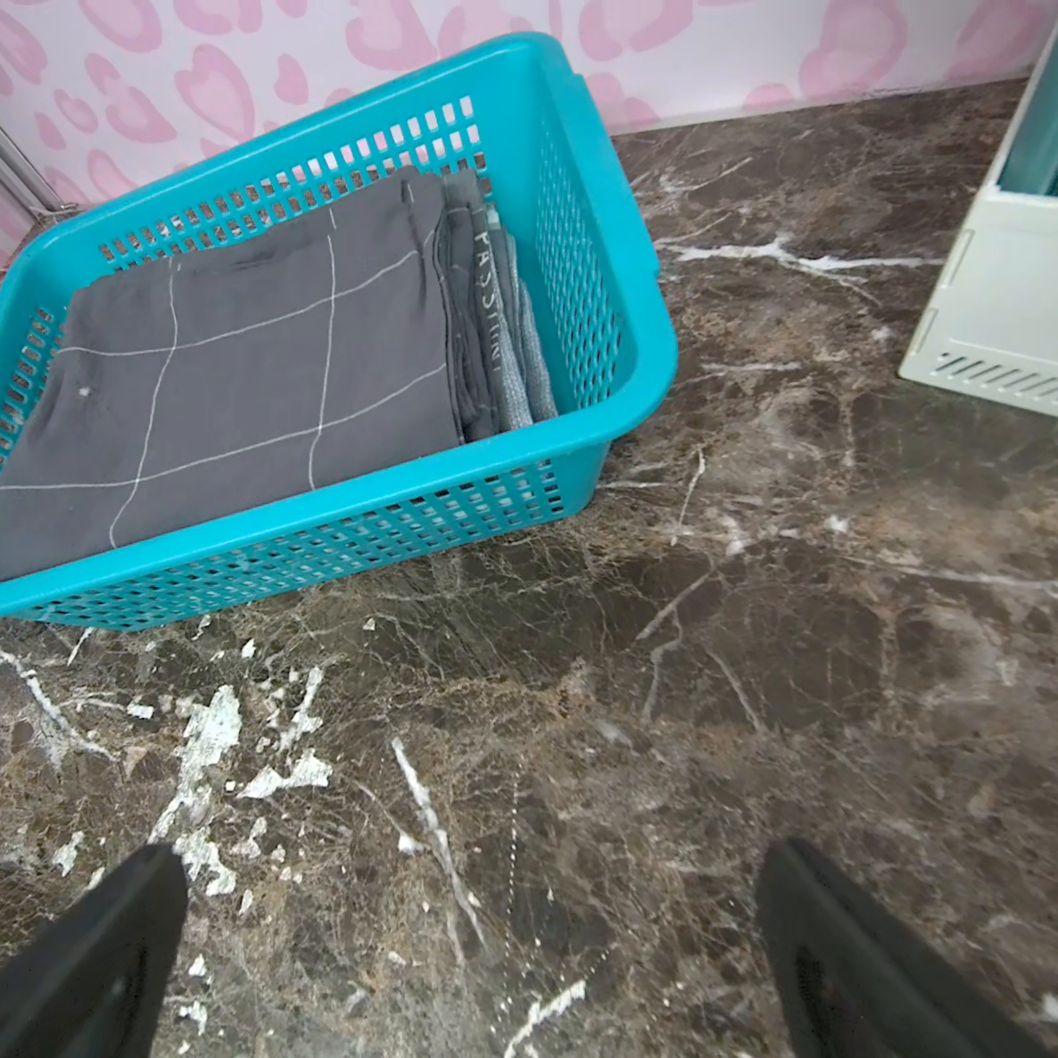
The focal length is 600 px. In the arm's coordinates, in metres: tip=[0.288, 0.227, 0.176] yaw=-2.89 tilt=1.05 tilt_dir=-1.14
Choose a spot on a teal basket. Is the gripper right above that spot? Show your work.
Teal basket: at (497, 109)
Where the gripper would land: (592, 915)
Offset right in the picture ≈ -0.002 m
Offset up in the picture ≈ 0.366 m
Picture right, in the arm's axes = (cos(yaw), sin(yaw)) = (cos(-2.89), sin(-2.89)) = (-0.969, -0.249)
Picture up, in the arm's axes = (-sin(yaw), cos(yaw)) = (0.249, -0.969)
Move = offset right · picture right + offset up · picture up = -0.002 · (-0.969, -0.249) + 0.366 · (0.249, -0.969) = (0.093, -0.354) m
Goal = tip + move = (0.288, 0.227) + (0.093, -0.354) = (0.381, -0.127) m
Distance to move = √(0.093² + (-0.354)²) = 0.366 m
Lined up (within 0.02 m)? 0.366 ≥ 0.02, so no
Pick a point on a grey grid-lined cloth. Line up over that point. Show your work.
Grey grid-lined cloth: at (252, 373)
Where the gripper would land: (592, 915)
Offset right in the picture ≈ -0.139 m
Offset up in the picture ≈ 0.223 m
Picture right, in the arm's axes = (cos(yaw), sin(yaw)) = (cos(-2.89), sin(-2.89)) = (-0.969, -0.249)
Picture up, in the arm's axes = (-sin(yaw), cos(yaw)) = (0.249, -0.969)
Move = offset right · picture right + offset up · picture up = -0.139 · (-0.969, -0.249) + 0.223 · (0.249, -0.969) = (0.190, -0.181) m
Goal = tip + move = (0.288, 0.227) + (0.190, -0.181) = (0.478, 0.046) m
Distance to move = √(0.190² + (-0.181)²) = 0.262 m
Lined up before moving (within 0.02 m)? 0.262 ≥ 0.02, so no
